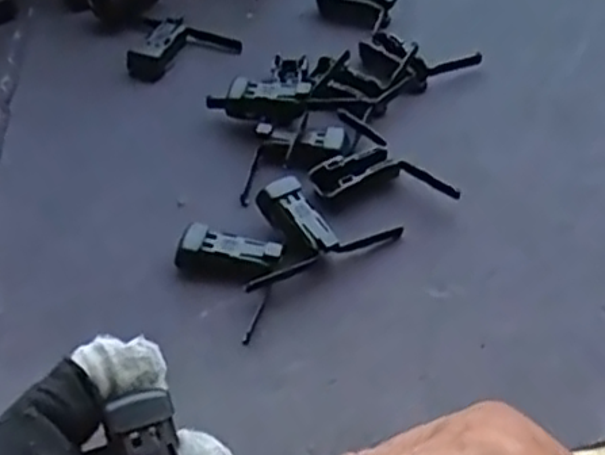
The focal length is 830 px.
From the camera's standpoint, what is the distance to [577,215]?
1.336 ft

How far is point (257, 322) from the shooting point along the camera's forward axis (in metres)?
0.364

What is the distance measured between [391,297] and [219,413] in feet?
0.313

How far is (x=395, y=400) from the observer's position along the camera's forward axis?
338mm

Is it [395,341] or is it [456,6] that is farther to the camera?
[456,6]

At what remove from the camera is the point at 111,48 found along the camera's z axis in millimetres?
505

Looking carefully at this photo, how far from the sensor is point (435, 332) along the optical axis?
1.186ft

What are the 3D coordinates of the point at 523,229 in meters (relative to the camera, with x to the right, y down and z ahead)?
(0.108, 0.001, 0.403)

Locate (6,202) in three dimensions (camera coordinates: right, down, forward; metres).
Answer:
(-0.147, -0.012, 0.415)

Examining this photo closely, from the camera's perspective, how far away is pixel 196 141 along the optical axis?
0.448m

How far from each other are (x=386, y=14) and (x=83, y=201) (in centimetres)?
23.2

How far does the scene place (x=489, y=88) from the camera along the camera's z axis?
1.589ft

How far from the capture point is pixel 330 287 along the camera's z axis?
14.89 inches

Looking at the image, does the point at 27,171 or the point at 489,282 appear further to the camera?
the point at 27,171

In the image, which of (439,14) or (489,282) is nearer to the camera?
(489,282)

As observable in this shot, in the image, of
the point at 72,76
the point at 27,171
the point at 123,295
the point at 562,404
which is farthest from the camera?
the point at 72,76

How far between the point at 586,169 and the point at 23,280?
28.8 cm

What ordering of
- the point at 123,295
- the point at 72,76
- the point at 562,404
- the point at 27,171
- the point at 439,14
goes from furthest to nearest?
the point at 439,14 → the point at 72,76 → the point at 27,171 → the point at 123,295 → the point at 562,404

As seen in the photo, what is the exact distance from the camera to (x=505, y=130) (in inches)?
18.13

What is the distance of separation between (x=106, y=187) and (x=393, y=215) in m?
0.147

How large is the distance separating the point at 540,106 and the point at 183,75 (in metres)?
0.209

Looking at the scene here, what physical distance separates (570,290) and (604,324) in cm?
2.2

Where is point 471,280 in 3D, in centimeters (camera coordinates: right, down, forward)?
(7.9, 2.5, 38.3)
